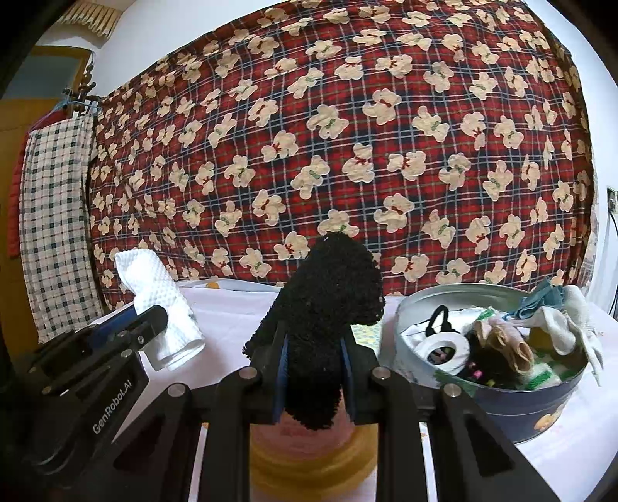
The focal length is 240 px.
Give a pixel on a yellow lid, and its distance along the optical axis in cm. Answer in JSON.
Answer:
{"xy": [311, 463], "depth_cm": 10.6}

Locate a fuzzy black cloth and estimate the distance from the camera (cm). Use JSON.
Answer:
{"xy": [328, 305], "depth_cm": 10.8}

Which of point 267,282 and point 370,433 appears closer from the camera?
point 370,433

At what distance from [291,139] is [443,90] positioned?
12.97 inches

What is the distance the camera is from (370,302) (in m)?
0.115

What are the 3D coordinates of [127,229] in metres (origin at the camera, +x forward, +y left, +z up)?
(0.654, 0.660, 0.133)

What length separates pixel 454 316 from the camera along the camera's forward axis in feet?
1.070

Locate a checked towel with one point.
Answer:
(54, 232)

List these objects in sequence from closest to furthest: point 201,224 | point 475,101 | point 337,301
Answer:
point 337,301 < point 475,101 < point 201,224

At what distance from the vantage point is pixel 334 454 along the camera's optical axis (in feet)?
0.366

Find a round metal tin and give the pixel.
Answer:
(514, 406)

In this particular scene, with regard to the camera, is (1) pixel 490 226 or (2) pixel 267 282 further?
(2) pixel 267 282

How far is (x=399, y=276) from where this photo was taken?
0.461 m

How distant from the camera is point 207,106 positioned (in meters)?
0.445

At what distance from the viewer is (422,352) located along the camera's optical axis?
8.83 inches

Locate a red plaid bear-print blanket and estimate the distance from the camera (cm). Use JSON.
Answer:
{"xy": [348, 147], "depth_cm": 39.3}

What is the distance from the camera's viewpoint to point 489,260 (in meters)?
0.398

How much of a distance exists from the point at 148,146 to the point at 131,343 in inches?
26.92

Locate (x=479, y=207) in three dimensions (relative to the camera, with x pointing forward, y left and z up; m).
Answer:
(0.368, -0.326, 0.113)

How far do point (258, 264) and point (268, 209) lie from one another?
128 mm

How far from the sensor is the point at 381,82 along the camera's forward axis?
1.089 feet

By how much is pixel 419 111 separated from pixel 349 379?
0.464 metres
